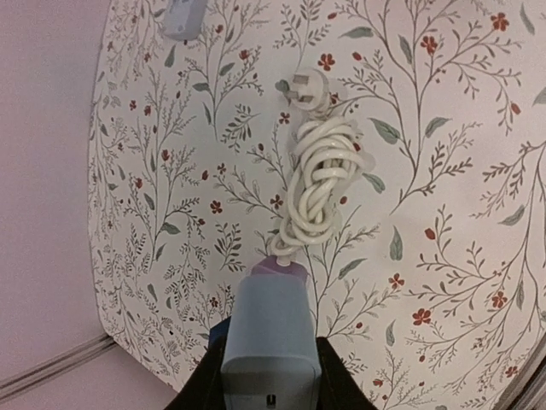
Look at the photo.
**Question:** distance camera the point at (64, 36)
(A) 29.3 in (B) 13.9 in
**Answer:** (B)

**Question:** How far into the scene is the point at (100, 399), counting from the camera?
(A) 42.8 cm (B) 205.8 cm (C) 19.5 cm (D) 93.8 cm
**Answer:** (A)

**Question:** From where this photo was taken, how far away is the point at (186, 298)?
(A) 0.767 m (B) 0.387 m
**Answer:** (B)

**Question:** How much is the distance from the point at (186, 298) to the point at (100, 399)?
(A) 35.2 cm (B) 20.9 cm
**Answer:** (A)

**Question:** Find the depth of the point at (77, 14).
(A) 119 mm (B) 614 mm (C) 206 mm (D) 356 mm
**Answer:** (D)

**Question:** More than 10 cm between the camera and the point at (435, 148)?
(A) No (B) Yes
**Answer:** (B)

